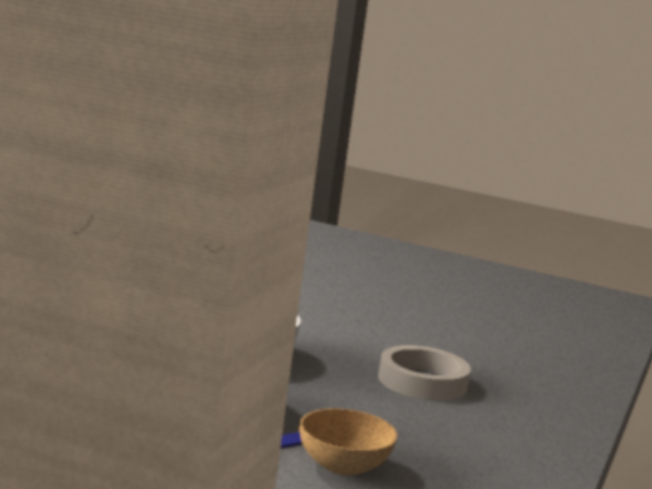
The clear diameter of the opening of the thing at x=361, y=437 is 0.081 m.
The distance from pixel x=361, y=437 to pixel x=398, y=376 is 0.167 m.
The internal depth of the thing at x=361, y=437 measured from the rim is 0.035 m.
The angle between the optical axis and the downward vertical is 75 deg.
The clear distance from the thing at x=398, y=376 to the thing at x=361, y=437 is 0.155 m.
